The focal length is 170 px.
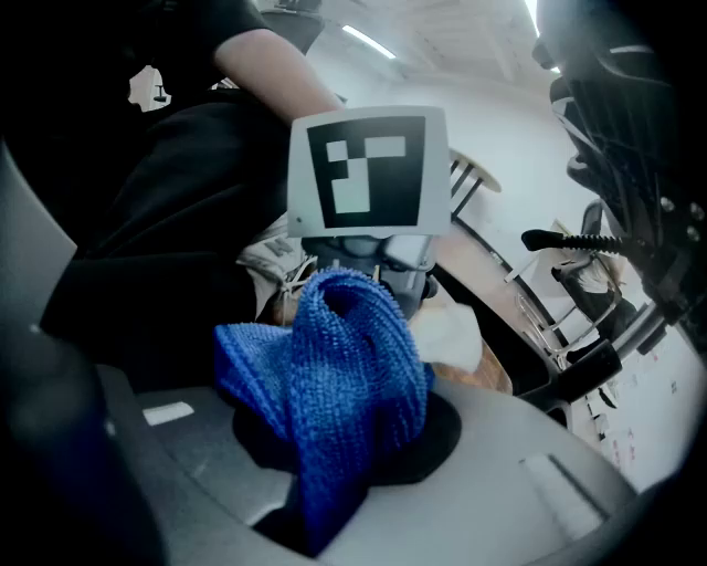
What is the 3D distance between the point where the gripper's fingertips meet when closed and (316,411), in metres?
0.057

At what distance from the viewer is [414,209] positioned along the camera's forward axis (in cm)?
7.3

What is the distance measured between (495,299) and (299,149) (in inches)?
40.78

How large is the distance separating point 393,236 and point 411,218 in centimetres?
1.6

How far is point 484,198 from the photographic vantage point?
185.2 cm

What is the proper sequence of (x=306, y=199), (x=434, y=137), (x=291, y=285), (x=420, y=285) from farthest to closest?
(x=291, y=285) → (x=420, y=285) → (x=306, y=199) → (x=434, y=137)

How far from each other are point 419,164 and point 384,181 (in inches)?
0.67

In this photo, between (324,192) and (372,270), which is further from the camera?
(372,270)

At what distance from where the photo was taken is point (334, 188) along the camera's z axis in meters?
0.072

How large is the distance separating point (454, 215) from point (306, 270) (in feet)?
8.511

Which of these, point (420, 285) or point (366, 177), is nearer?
point (366, 177)

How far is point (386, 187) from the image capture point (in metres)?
0.069

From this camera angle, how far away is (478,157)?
5.728 feet

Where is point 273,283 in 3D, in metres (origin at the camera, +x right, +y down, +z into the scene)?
(-0.094, 0.006, 0.184)

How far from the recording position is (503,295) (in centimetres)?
85.2

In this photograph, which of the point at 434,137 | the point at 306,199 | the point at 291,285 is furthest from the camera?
the point at 291,285

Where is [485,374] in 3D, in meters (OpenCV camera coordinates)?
(0.319, 0.230, 0.303)

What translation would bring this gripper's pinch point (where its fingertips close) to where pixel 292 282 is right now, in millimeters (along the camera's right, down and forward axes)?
(-74, -48, 106)

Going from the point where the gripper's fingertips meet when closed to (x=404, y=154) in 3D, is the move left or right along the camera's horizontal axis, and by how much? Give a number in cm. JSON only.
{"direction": "right", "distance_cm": 2.9}

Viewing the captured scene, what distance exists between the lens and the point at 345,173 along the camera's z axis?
2.64 inches

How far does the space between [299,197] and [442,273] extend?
33.6 cm

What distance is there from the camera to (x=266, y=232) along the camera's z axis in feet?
0.657

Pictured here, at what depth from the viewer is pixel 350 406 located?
5.3 cm

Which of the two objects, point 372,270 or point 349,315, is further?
point 372,270

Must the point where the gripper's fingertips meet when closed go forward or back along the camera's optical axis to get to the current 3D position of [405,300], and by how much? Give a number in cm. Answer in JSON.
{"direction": "forward", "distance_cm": 2.3}

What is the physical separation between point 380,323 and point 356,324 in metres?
0.011

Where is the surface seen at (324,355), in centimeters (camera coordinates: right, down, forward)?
(-1.1, 3.0, 6.0)
